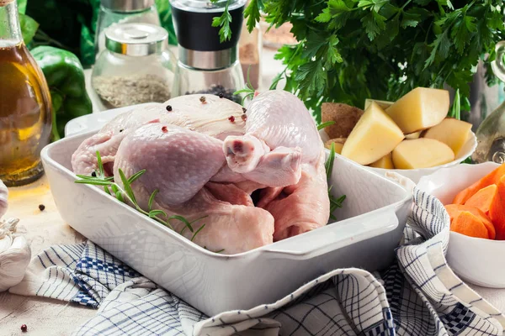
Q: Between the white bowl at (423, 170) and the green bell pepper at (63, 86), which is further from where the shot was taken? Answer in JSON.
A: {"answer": "green bell pepper"}
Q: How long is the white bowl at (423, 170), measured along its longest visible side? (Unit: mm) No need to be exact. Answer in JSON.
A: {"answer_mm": 143}
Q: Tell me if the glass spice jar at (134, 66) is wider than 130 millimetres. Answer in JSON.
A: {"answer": false}
